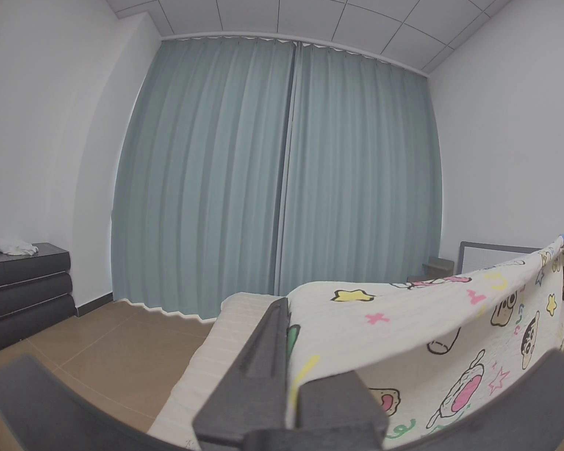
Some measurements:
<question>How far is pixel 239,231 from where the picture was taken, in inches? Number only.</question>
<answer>61.7</answer>
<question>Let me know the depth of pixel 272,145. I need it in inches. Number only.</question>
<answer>60.7</answer>
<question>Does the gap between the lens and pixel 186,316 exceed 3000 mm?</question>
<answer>no</answer>
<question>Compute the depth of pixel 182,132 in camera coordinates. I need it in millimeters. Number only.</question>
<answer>1492</answer>
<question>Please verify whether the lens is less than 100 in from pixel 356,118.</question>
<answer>yes</answer>
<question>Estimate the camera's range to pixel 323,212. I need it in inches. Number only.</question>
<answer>62.7</answer>
